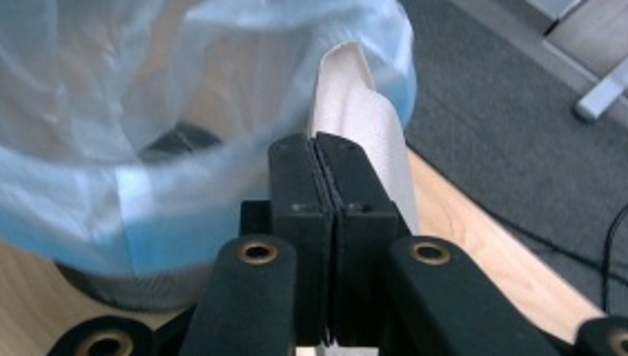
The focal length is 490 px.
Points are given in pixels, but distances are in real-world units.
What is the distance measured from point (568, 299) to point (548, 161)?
1032 millimetres

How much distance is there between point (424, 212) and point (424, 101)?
0.99 m

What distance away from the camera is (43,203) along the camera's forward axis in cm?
16.7

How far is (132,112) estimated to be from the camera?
388mm

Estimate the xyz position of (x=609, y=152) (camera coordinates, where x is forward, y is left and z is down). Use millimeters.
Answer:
(1488, -854, -78)

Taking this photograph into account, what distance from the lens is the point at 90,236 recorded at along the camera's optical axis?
16.9 centimetres

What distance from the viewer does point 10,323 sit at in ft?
1.25

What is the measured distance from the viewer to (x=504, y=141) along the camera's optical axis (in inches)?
56.27

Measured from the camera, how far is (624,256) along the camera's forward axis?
4.322 ft

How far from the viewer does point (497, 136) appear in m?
1.43

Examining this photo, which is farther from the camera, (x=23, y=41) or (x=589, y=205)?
(x=589, y=205)

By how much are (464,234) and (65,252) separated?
0.41 m

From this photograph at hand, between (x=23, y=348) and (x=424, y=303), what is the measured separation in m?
0.41

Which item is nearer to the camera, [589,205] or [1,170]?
[1,170]

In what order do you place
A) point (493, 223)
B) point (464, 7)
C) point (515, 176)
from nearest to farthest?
point (493, 223)
point (515, 176)
point (464, 7)

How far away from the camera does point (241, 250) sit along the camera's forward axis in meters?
0.07

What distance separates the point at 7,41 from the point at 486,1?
1.75 meters

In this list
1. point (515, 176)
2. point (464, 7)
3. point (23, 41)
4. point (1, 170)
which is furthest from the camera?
point (464, 7)

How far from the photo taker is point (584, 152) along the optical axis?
4.819 feet

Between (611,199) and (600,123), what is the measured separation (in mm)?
268

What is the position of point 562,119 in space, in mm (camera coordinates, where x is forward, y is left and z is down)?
(1519, -742, -181)

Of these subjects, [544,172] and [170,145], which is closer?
[170,145]

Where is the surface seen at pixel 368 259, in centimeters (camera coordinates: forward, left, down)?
(8.2, -0.9, 1.3)
